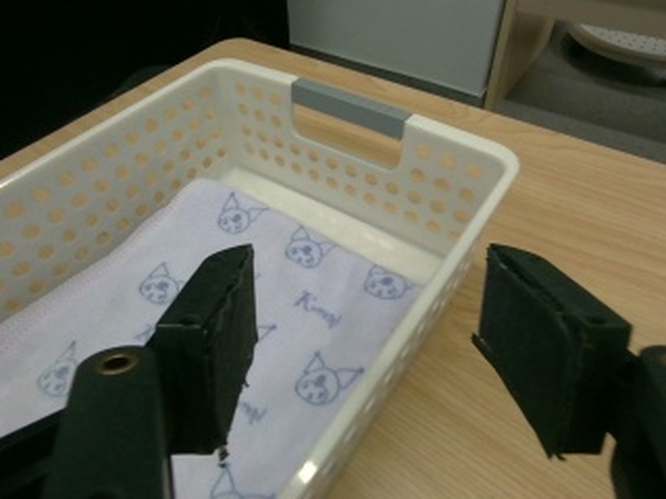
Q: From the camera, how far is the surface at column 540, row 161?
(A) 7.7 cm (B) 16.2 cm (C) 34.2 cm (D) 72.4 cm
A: C
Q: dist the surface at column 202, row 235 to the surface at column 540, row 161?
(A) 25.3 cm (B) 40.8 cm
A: A
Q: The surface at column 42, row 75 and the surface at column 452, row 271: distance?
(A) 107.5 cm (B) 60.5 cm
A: A
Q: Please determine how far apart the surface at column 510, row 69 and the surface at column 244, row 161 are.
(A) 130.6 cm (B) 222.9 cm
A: A
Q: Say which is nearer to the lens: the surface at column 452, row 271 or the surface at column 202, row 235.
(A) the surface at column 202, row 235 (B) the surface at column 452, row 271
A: B
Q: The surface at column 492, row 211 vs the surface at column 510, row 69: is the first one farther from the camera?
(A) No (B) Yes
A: A
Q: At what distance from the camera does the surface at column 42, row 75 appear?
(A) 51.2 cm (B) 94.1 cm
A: B
